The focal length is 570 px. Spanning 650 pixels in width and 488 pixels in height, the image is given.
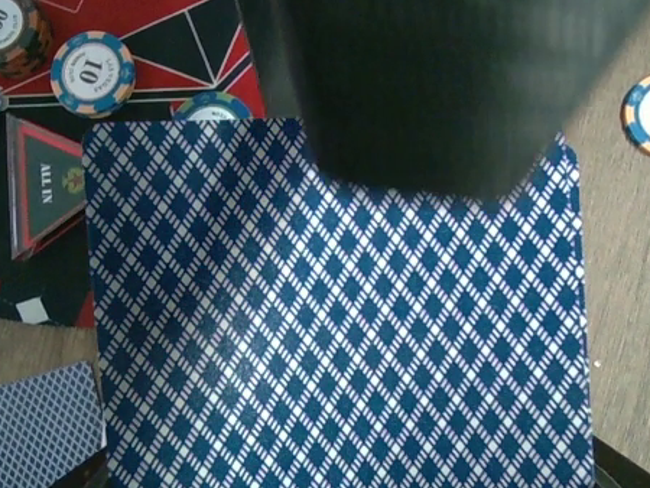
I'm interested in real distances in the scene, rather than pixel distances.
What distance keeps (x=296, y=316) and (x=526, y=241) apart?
3.1 cm

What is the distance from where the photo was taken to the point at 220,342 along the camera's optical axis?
72 millimetres

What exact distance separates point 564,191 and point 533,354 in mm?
21

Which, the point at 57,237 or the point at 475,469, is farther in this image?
the point at 57,237

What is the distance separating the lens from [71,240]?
0.274 meters

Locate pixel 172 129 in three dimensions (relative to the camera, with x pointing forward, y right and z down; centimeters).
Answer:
(7.1, -1.9, -1.4)

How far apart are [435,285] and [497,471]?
2.5 cm

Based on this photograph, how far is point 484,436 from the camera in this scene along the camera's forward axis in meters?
0.070

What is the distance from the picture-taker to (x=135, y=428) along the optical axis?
0.071 m

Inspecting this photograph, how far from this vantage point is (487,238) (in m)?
0.072

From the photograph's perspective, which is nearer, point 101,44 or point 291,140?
point 291,140

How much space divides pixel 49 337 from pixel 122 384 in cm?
22.7

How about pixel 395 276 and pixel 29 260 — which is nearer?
pixel 395 276

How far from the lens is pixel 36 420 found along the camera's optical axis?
268mm

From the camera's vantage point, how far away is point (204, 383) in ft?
0.236

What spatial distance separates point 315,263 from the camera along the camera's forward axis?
72 millimetres

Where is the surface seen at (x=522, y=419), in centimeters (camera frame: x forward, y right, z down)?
(7.0, 2.5, 2.2)

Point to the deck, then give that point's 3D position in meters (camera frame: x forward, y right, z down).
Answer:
(348, 374), at (0.072, 0.003, 0.017)
